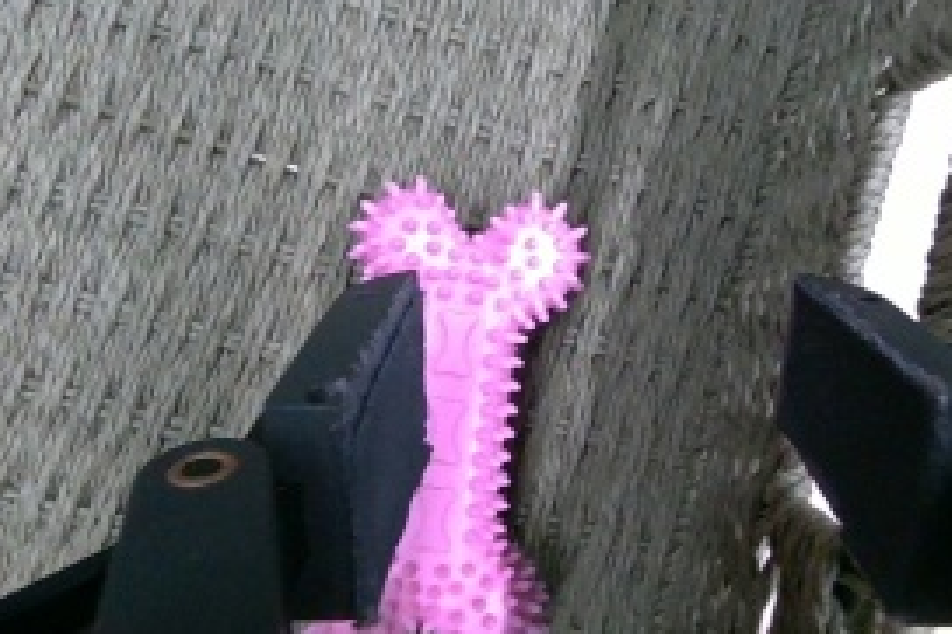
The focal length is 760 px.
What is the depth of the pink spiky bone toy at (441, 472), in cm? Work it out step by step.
Real size ≈ 9.3 cm
Edge pixels: (421, 632), (471, 236)
Size in the image = sqrt((471 - 421)^2 + (632 - 236)^2) = 399 px
Distance = focal length * real size / size in the image = 760 * 9.3 / 399 = 17.7 cm
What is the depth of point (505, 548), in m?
0.18
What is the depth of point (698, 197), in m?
0.21
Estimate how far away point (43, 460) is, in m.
0.20
